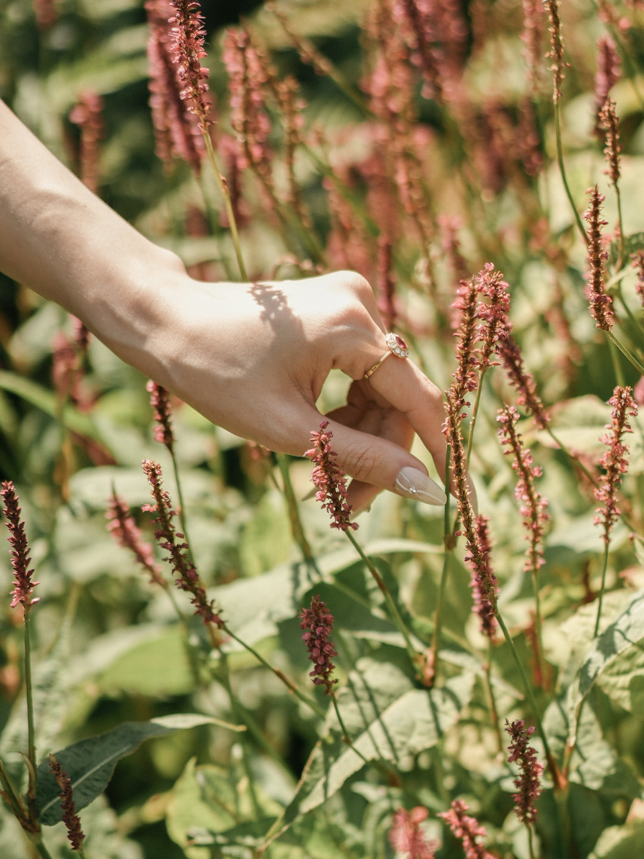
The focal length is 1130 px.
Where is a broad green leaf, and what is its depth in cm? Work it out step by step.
Pixel: (291, 589)
Endpoints: (224, 616), (430, 544)
Size in pixels = sqrt((430 - 224)^2 + (616 - 544)^2) = 218 px
True size: about 11.8 cm
Depth = focal length * true size / size in pixels = 1130 * 11.8 / 218 = 61.2 cm
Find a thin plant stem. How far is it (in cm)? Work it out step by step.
Pixel: (445, 570)
Endpoints: (433, 683), (450, 447)
Size in pixels = sqrt((450 - 433)^2 + (683 - 447)^2) = 237 px
True size: about 10.9 cm
Depth = focal length * true size / size in pixels = 1130 * 10.9 / 237 = 52.0 cm
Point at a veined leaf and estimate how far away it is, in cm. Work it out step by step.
Pixel: (103, 759)
Endpoints: (36, 797), (211, 716)
Size in pixels = sqrt((211 - 36)^2 + (797 - 716)^2) = 193 px
True size: about 9.1 cm
Depth = focal length * true size / size in pixels = 1130 * 9.1 / 193 = 53.3 cm
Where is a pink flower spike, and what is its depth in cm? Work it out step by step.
Pixel: (526, 486)
Endpoints: (507, 405), (541, 565)
Size in pixels = sqrt((541 - 507)^2 + (565 - 405)^2) = 164 px
True size: about 7.2 cm
Depth = focal length * true size / size in pixels = 1130 * 7.2 / 164 = 49.6 cm
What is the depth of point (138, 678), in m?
0.70
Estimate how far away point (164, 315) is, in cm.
56.2
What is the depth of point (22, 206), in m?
0.58
